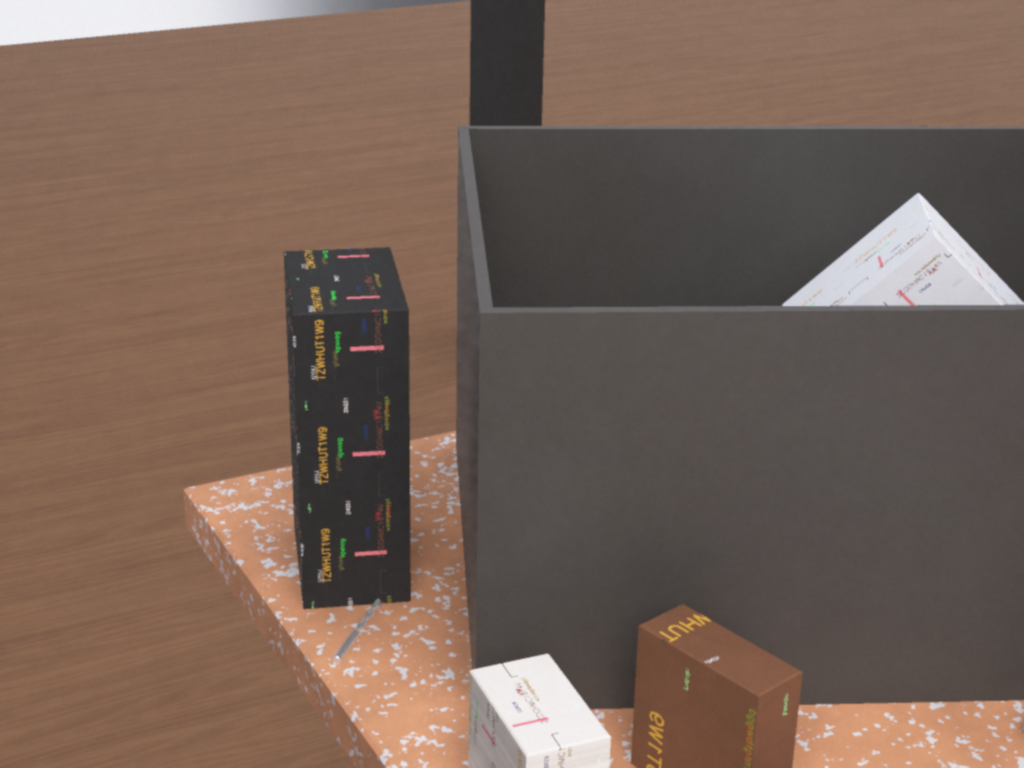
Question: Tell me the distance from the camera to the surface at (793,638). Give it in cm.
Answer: Looks like 88.0 cm.

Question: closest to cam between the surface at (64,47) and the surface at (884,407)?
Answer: That's the surface at (884,407).

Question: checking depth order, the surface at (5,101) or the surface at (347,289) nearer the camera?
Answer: Going with the surface at (347,289).

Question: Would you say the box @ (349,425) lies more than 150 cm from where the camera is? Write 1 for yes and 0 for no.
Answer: 0

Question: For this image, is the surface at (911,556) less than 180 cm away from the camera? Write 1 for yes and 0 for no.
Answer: 1

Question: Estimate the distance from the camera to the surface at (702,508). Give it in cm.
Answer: Around 84.5 cm.

